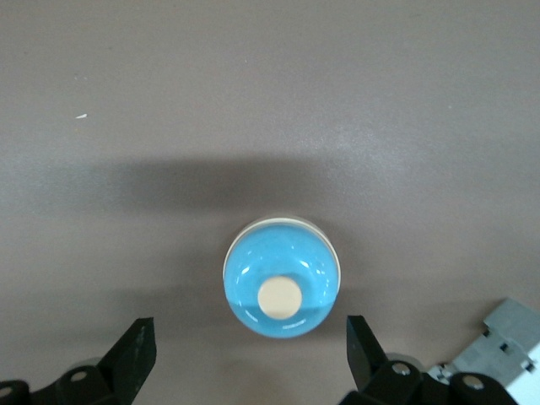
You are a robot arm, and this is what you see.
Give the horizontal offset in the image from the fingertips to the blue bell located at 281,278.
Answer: About 0.6 inches right, I think.
